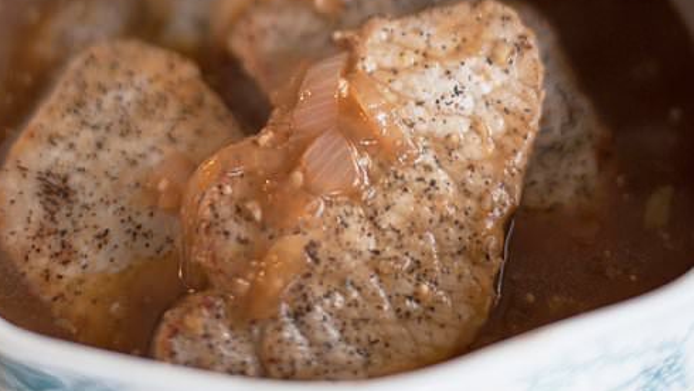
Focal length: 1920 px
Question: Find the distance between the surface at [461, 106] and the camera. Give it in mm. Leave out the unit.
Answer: 472

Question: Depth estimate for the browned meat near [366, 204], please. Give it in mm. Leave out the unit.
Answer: 457

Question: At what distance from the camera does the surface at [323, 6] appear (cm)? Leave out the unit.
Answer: 52.0

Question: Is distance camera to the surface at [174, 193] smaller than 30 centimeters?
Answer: No.

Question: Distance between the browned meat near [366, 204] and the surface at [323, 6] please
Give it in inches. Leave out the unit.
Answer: 3.2

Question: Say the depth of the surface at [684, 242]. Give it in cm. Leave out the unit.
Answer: 48.2

